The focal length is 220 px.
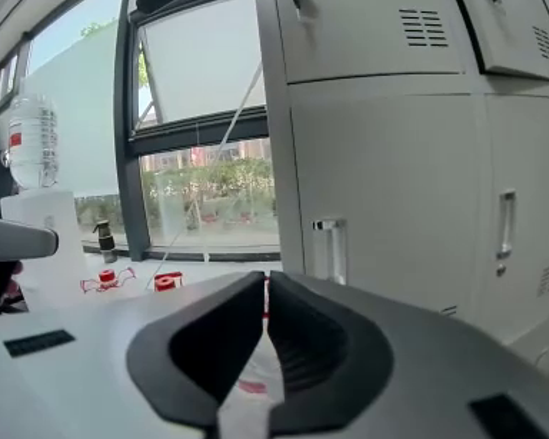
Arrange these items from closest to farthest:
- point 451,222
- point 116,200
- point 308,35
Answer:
point 308,35
point 451,222
point 116,200

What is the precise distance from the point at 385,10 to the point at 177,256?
1.270 meters

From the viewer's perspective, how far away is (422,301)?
0.285 metres

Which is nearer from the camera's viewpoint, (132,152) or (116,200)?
(132,152)

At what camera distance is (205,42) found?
86.9cm

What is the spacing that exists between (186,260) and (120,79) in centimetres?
109.1

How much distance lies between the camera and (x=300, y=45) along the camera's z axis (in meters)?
0.218

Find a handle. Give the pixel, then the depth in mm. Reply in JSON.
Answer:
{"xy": [329, 246], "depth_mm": 280}

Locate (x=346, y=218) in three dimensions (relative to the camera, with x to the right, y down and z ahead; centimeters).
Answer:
(9.0, 0.0, 26.8)

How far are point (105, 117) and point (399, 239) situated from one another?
5.200ft

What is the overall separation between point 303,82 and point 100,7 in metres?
1.985

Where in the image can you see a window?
(202, 87)

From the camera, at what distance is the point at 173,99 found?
3.238 ft

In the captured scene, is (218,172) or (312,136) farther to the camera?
(218,172)

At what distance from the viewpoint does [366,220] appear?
10.48 inches

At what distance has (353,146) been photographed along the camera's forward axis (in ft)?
0.803

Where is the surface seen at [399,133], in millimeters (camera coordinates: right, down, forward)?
(158, -99, 233)

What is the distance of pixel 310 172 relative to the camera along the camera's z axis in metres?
0.260

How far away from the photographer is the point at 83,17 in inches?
33.56
